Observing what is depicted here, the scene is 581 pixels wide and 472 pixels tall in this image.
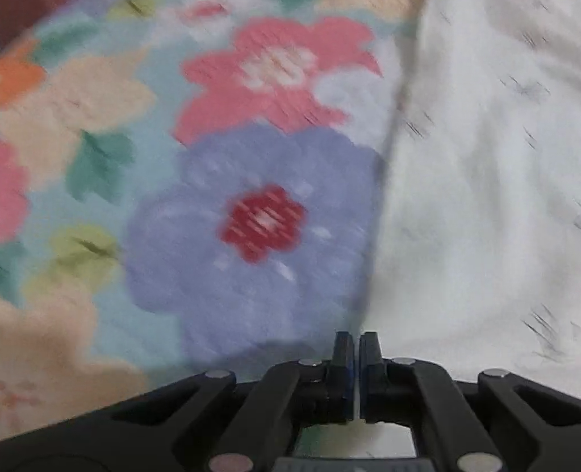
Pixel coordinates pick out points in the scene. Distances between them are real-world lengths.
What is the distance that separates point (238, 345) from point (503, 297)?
12.8 centimetres

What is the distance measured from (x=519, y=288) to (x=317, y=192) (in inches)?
4.73

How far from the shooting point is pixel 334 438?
0.152 metres

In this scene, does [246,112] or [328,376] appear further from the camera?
[246,112]

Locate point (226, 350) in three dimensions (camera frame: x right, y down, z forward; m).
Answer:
(-0.031, 0.053, 0.196)

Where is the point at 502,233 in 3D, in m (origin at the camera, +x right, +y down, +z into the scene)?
(0.110, -0.002, 0.205)

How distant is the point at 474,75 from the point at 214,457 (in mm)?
305

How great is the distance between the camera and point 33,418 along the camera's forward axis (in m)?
0.165

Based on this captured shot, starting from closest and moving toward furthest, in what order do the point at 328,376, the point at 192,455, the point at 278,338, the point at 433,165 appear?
1. the point at 192,455
2. the point at 328,376
3. the point at 278,338
4. the point at 433,165

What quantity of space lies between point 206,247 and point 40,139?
18.1 centimetres

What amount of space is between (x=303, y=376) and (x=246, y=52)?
28.6 cm

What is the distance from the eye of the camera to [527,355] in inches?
6.63

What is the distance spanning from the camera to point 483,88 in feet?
0.894

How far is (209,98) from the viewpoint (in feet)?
0.957

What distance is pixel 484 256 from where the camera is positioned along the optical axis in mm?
198

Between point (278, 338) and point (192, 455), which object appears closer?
point (192, 455)

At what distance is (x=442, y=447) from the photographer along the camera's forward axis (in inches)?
2.46

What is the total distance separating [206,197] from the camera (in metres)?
0.244

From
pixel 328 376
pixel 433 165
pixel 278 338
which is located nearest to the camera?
pixel 328 376

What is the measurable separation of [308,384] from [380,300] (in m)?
0.105

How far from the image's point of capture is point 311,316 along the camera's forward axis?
7.93 inches

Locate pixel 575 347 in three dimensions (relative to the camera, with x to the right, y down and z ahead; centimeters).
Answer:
(13.5, 5.3, 16.7)

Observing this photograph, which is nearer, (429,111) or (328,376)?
(328,376)
